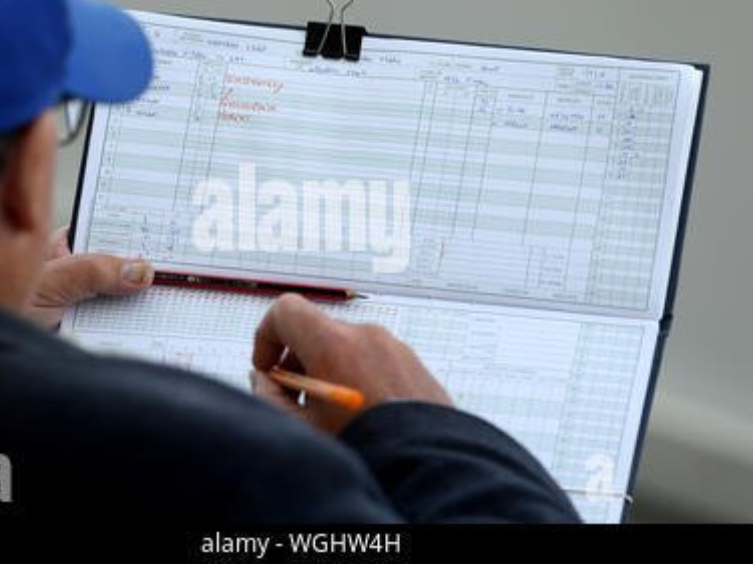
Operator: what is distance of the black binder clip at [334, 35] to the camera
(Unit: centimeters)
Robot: Looks like 116.0 cm.
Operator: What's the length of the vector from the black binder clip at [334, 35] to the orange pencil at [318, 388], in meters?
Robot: Straight line: 0.339 m.
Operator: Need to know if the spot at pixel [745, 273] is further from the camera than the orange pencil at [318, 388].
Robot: Yes
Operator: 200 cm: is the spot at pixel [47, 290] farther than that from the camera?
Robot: No
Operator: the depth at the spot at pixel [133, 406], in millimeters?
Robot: Its depth is about 713 mm.
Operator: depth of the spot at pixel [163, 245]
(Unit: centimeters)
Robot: Maybe 115.4 cm.
